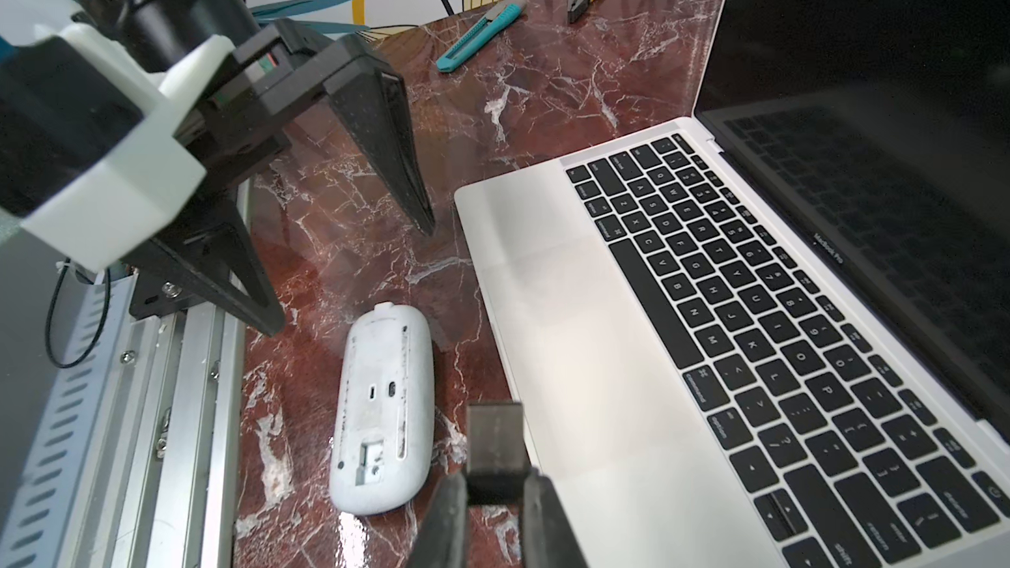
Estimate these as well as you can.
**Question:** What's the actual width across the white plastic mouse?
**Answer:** It measures about 5.4 centimeters.

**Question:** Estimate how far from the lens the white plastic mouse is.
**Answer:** 23.6 centimeters.

